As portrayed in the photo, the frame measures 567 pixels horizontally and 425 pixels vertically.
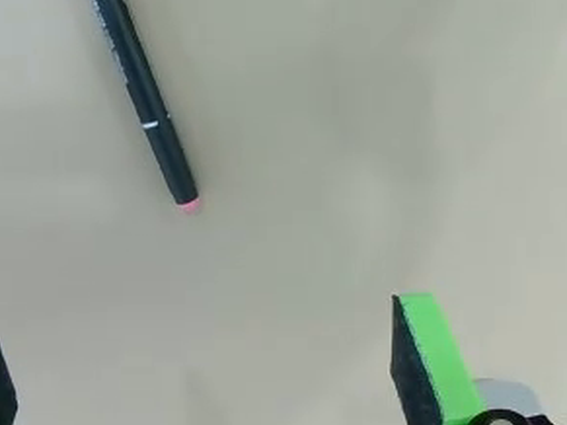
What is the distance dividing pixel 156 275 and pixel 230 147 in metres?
0.06

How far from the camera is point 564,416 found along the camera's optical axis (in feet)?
1.10

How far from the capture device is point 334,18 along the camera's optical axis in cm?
24.1

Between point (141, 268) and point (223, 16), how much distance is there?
4.11 inches

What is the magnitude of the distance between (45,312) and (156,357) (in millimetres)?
51

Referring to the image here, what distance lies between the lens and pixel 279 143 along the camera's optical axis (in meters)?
0.26

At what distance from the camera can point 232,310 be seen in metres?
0.29

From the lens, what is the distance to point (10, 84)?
0.24 meters

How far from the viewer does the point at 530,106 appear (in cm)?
26.2

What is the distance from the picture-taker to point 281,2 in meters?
0.24

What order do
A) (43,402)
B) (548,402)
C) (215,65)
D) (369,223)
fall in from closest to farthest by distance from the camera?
(215,65), (369,223), (43,402), (548,402)

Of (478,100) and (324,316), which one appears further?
(324,316)

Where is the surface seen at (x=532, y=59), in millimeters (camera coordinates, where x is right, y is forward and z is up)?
(96, 254, 55)

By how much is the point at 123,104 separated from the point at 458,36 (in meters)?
0.12

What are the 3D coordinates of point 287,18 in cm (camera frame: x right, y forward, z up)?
(0.2, 24.0, 6.7)

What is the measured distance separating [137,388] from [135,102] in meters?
0.13

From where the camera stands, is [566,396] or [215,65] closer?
[215,65]

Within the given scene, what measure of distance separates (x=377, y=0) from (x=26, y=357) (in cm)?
20.7

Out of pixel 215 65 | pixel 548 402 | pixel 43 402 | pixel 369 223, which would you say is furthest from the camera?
pixel 548 402

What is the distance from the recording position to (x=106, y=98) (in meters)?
0.25

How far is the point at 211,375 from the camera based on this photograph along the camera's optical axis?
0.30 metres

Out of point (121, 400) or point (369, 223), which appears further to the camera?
point (121, 400)

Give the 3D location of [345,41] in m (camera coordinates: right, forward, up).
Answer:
(0.023, 0.245, 0.060)
